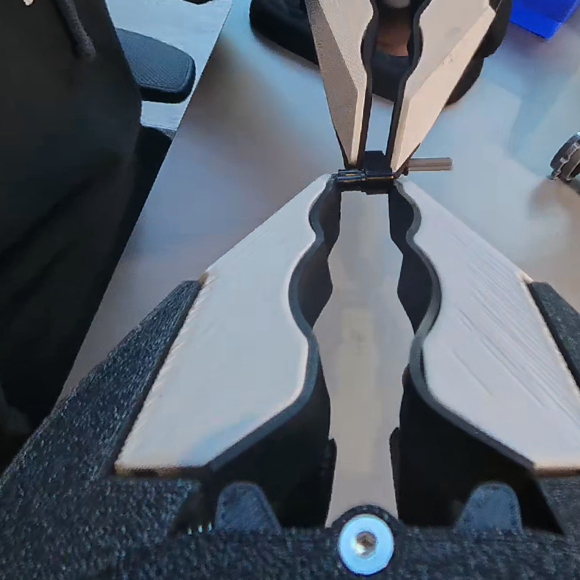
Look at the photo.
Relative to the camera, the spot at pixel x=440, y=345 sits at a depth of 79 millimetres.
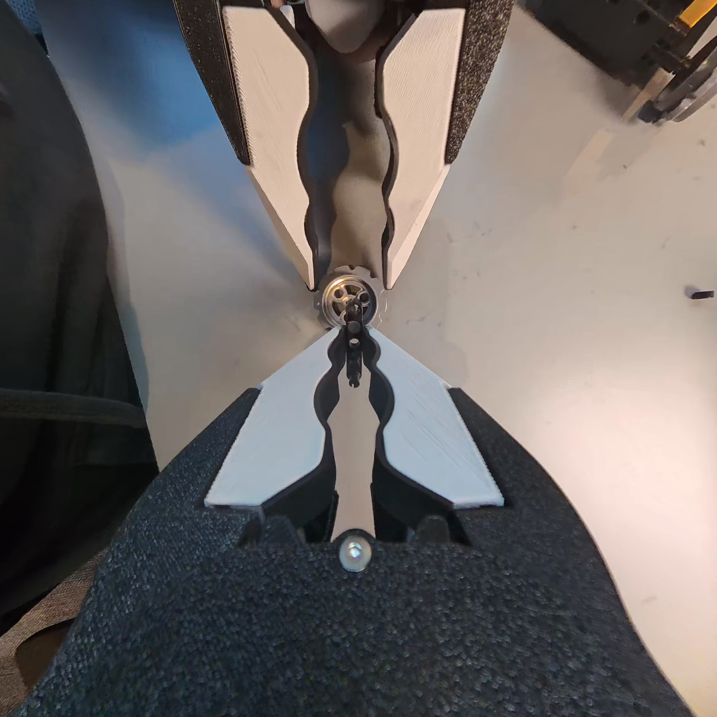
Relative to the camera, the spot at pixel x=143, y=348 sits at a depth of 183 millimetres.
